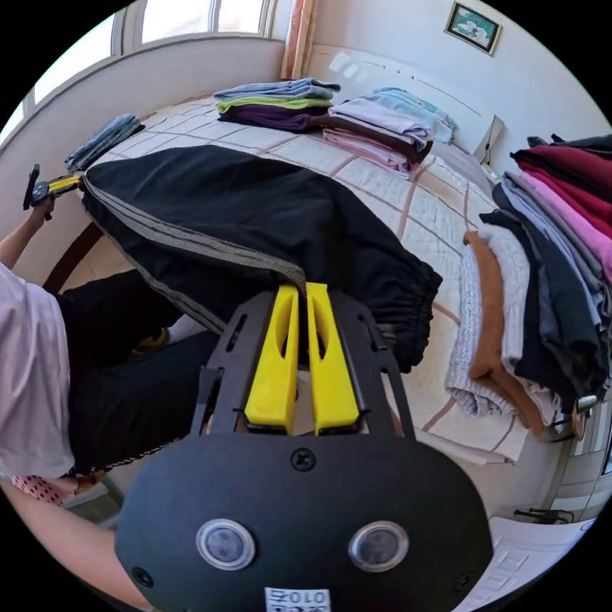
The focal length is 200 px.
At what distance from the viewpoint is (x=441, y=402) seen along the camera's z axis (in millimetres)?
251

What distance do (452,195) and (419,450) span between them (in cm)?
81.7

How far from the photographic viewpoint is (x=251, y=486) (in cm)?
3.7

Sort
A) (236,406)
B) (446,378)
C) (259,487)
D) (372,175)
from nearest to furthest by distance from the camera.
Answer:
1. (259,487)
2. (236,406)
3. (446,378)
4. (372,175)

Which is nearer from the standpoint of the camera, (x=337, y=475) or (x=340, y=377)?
(x=337, y=475)

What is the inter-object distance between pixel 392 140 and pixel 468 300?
48.3cm

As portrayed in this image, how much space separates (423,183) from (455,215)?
155 millimetres

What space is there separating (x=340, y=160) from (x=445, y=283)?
1.455 feet

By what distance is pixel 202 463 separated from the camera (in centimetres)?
4.0

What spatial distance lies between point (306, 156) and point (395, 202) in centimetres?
27.7

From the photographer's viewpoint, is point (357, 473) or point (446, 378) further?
point (446, 378)

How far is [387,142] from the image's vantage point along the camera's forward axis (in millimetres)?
437

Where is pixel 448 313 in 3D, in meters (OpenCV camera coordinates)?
(0.253, 0.012, 0.300)

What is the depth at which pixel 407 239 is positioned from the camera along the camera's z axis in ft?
1.225

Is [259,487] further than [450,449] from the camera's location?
No

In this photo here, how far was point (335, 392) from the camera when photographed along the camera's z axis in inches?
2.61

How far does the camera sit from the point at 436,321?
289 mm

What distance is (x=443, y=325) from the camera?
0.288 metres

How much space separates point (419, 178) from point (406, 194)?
0.589 feet

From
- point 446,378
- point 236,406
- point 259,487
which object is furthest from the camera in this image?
point 446,378

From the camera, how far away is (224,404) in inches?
2.39

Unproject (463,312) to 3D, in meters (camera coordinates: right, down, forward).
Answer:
(0.284, 0.010, 0.294)

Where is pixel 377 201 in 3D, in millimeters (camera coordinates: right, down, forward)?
(166, -246, 415)
